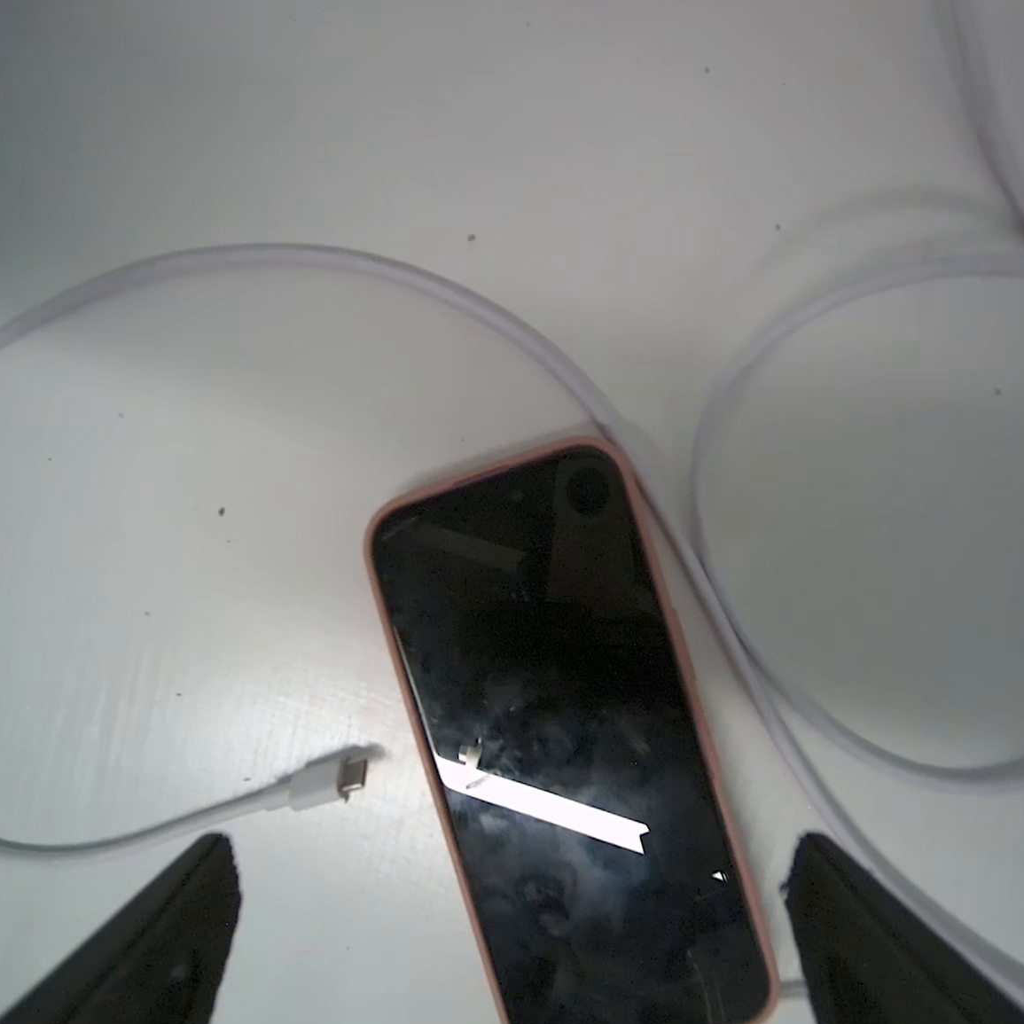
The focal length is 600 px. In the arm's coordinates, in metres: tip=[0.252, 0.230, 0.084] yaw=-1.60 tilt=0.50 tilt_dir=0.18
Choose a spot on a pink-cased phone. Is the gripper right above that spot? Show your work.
Pink-cased phone: at (557, 738)
Spot straight below the gripper: (541, 735)
Gap right in the image ~ 0.004 m
Gap up in the image ~ 0.000 m
Image right, in the arm's axes = (cos(yaw), sin(yaw)) = (cos(-1.60), sin(-1.60)) = (-0.029, -1.000)
Image up, in the arm's axes = (-sin(yaw), cos(yaw)) = (1.000, -0.029)
Move = gap right * image right + gap up * image up = 0.004 * (-0.029, -1.000) + 0.000 * (1.000, -0.029) = (0.000, -0.004) m
Goal = tip + move = (0.252, 0.230) + (0.000, -0.004) = (0.252, 0.226) m
Length of the move = sqrt(0.000**2 + (-0.004)**2) = 0.004 m
Lined up (within 0.02 m)? 0.004 < 0.02, so yes
